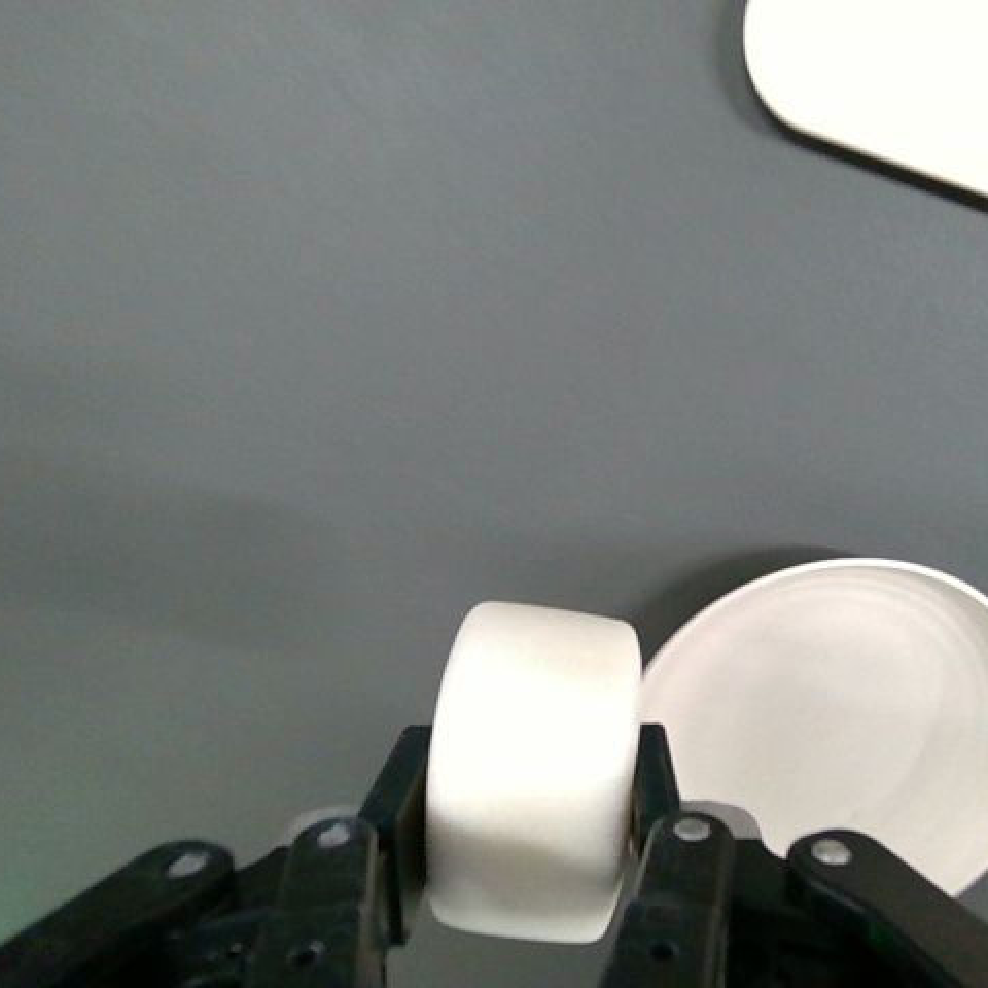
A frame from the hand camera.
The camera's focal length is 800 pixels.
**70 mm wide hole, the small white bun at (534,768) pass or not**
Yes

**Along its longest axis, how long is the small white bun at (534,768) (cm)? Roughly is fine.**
Maybe 6 cm.

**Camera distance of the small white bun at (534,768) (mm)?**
Close to 138 mm.

